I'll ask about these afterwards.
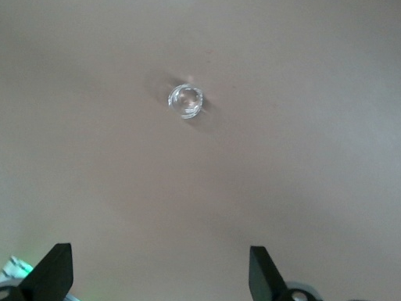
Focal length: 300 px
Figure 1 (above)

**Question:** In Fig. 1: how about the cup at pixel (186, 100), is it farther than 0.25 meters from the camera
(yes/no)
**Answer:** Yes.

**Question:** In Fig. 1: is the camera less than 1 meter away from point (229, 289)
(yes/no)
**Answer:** Yes.

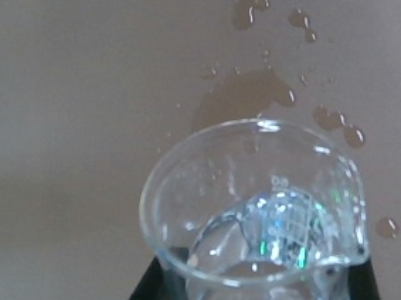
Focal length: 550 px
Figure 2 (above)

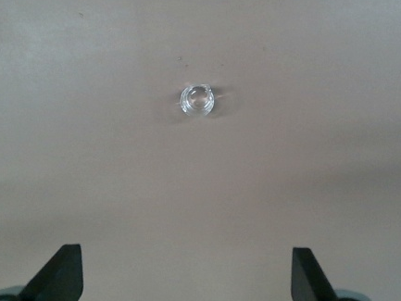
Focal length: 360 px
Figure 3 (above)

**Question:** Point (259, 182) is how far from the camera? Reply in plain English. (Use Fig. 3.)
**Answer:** Along the camera's viewing axis, point (259, 182) is 0.599 meters out.

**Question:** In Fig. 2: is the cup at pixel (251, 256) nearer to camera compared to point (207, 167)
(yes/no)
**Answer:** Yes.

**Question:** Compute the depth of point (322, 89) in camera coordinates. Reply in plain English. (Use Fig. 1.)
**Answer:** The camera depth at point (322, 89) is 0.471 meters.

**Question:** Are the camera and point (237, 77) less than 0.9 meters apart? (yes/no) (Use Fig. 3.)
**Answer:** Yes.

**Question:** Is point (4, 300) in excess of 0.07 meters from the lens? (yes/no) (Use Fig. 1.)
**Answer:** Yes.

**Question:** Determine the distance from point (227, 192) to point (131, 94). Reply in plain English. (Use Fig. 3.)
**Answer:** Straight-line distance, point (227, 192) to point (131, 94): 0.224 meters.

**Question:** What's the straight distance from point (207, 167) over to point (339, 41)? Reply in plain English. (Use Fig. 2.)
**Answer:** Point (207, 167) and point (339, 41) sit about 0.182 meters from each other.

